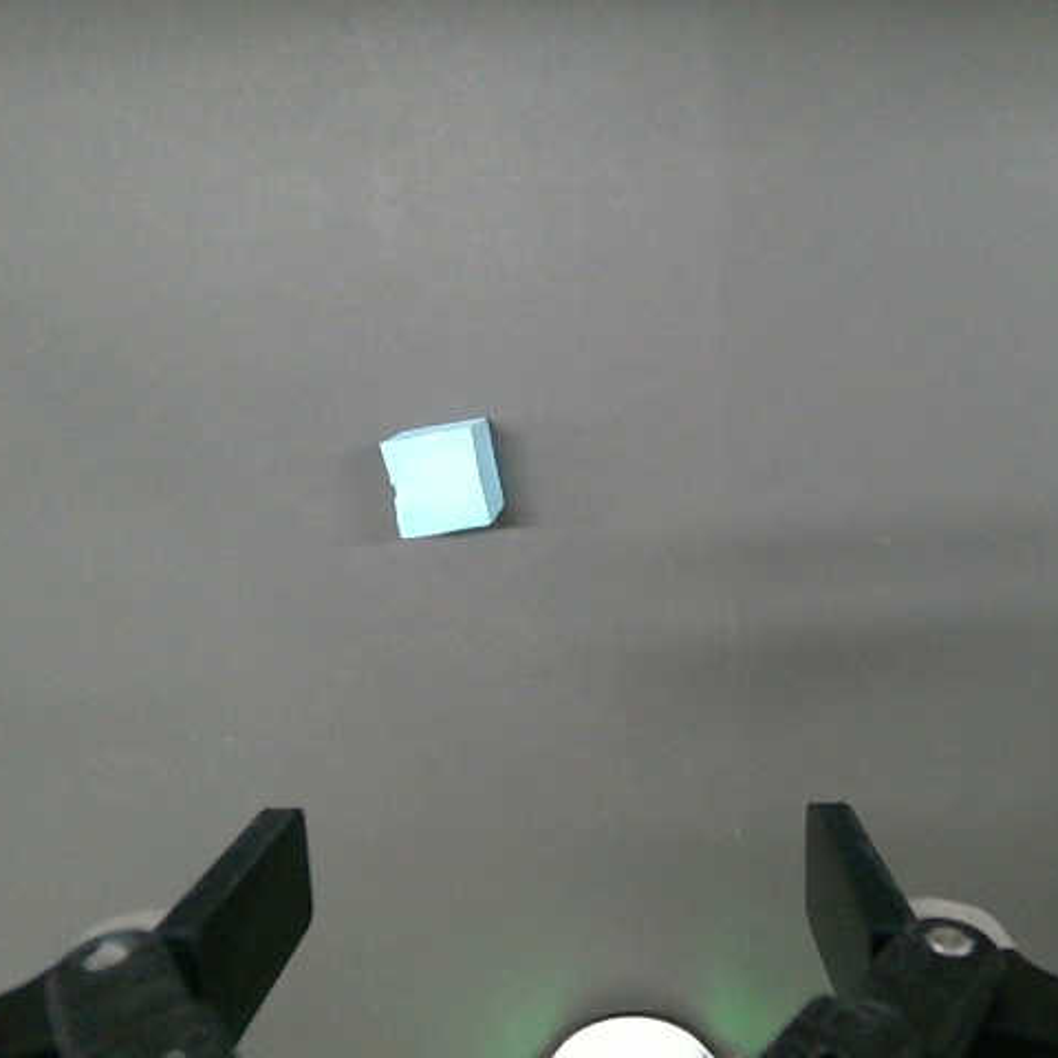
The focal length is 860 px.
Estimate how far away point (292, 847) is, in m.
0.15
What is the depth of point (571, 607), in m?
0.61
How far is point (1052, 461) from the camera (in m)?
0.58
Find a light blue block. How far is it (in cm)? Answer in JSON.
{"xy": [444, 474], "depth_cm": 53.3}
